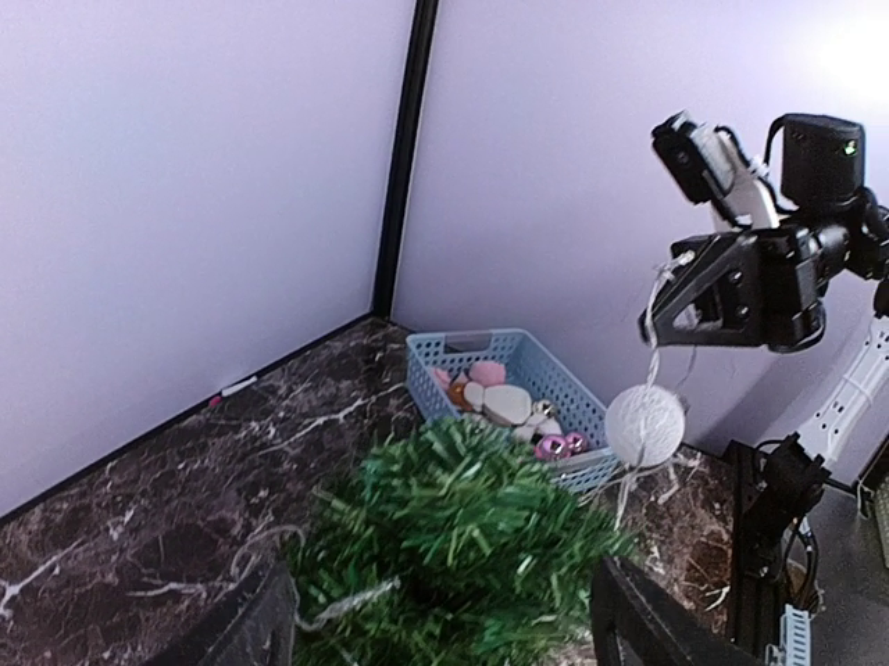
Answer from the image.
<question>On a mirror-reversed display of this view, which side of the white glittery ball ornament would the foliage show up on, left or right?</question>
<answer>right</answer>
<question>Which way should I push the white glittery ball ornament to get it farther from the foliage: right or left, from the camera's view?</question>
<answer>right</answer>
